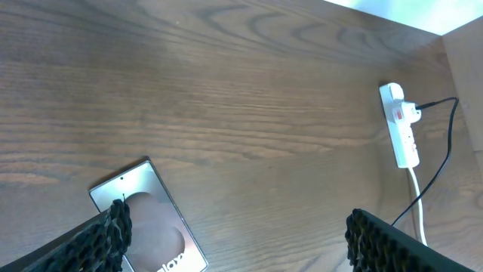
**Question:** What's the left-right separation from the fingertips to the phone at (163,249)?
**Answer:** 10.0 cm left

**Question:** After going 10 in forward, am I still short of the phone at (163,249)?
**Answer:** no

